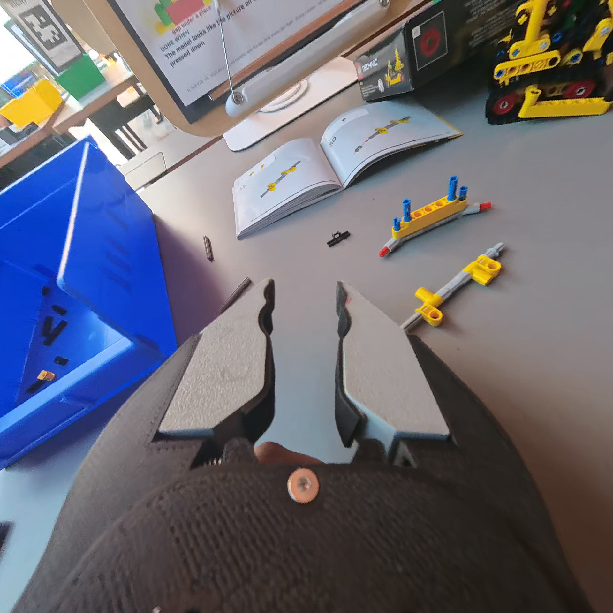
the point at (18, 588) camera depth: 16.9 cm
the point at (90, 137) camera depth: 29.9 cm
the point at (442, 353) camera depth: 15.2 cm
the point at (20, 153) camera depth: 120.5 cm
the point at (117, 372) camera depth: 18.0 cm
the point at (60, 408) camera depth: 18.1 cm
